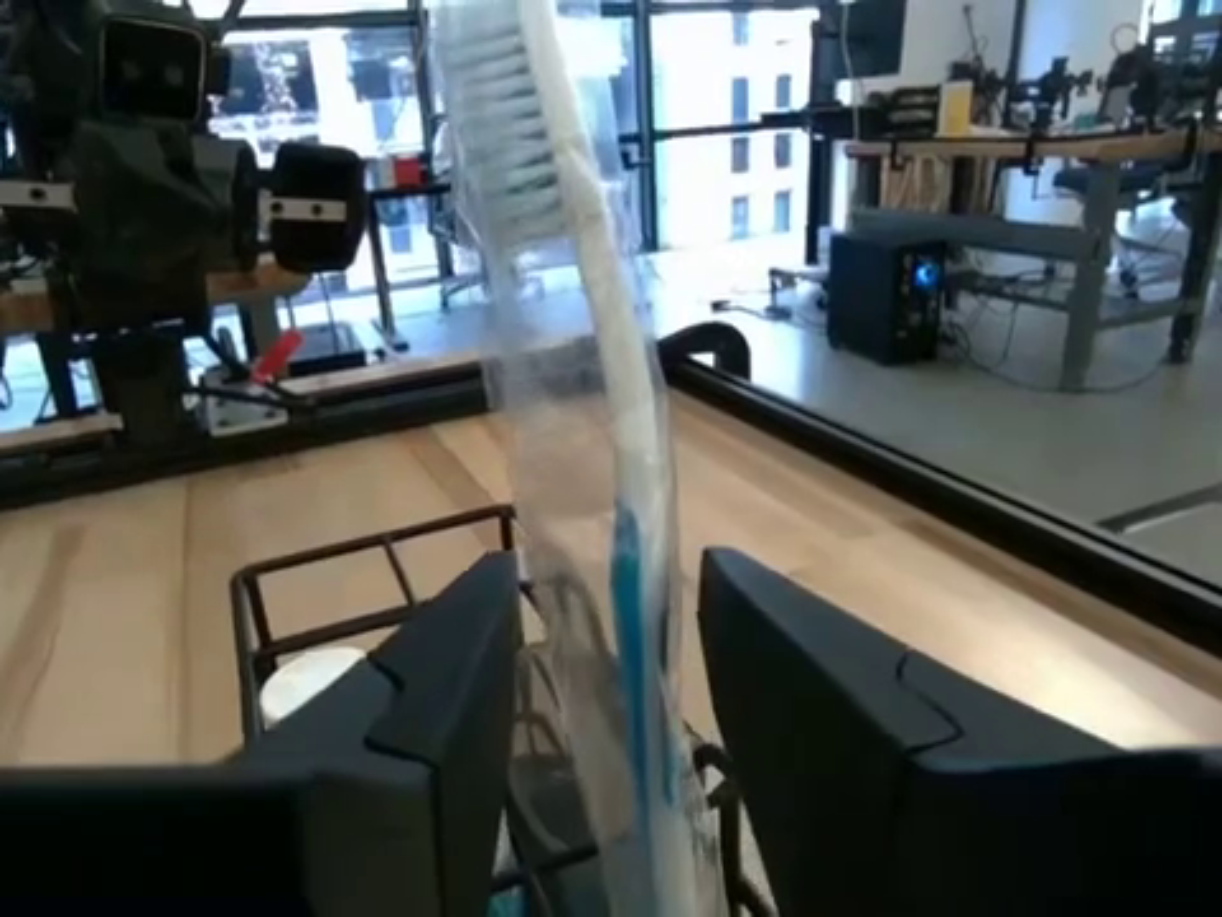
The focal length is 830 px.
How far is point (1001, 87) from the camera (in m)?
3.306
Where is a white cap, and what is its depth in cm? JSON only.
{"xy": [299, 671], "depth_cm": 16.2}
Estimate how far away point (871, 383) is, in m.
3.000
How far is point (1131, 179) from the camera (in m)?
2.867
